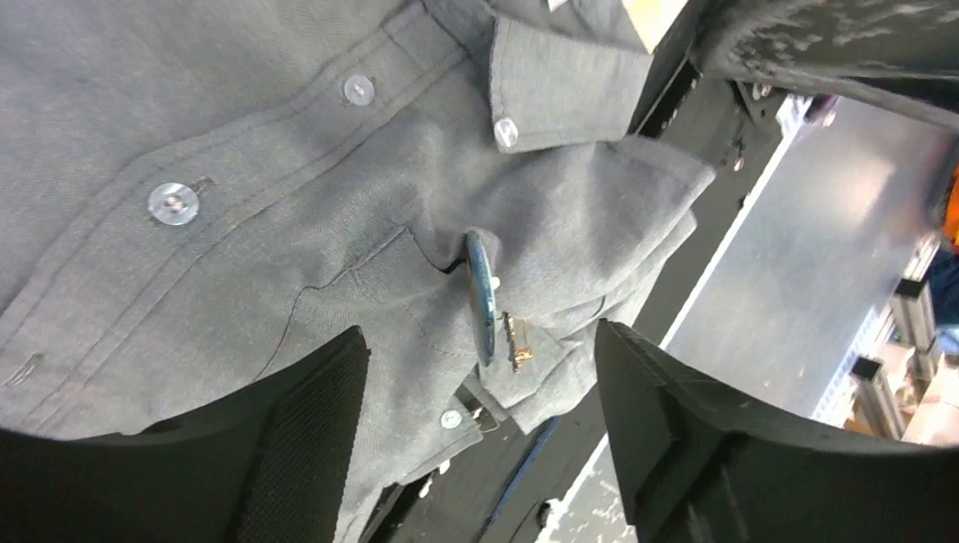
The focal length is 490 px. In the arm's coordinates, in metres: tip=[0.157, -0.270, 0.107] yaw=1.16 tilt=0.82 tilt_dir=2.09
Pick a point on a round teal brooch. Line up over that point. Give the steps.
Round teal brooch: at (482, 296)
Where the gripper would land: (480, 331)
Offset right in the image ≈ 0.002 m
Offset up in the image ≈ 0.010 m
Image right, in the arm's axes = (cos(yaw), sin(yaw)) = (cos(1.16), sin(1.16)) = (0.399, 0.917)
Image up, in the arm's axes = (-sin(yaw), cos(yaw)) = (-0.917, 0.399)
Move = offset right × image right + offset up × image up = 0.002 × (0.399, 0.917) + 0.010 × (-0.917, 0.399) = (-0.008, 0.006) m
Goal = tip + move = (0.157, -0.270) + (-0.008, 0.006) = (0.149, -0.264) m
Distance to move = √((-0.008)² + 0.006²) = 0.010 m
Lined up already (within 0.02 m)? 0.010 < 0.02, so yes
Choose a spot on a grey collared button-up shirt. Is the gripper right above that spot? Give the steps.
Grey collared button-up shirt: at (283, 170)
Where the gripper would land: (480, 331)
Offset right in the image ≈ -0.043 m
Offset up in the image ≈ 0.048 m
Image right, in the arm's axes = (cos(yaw), sin(yaw)) = (cos(1.16), sin(1.16)) = (0.399, 0.917)
Image up, in the arm's axes = (-sin(yaw), cos(yaw)) = (-0.917, 0.399)
Move = offset right × image right + offset up × image up = -0.043 × (0.399, 0.917) + 0.048 × (-0.917, 0.399) = (-0.061, -0.020) m
Goal = tip + move = (0.157, -0.270) + (-0.061, -0.020) = (0.096, -0.290) m
Distance to move = √((-0.061)² + (-0.020)²) = 0.064 m
Lined up (within 0.02 m)? 0.064 ≥ 0.02, so no
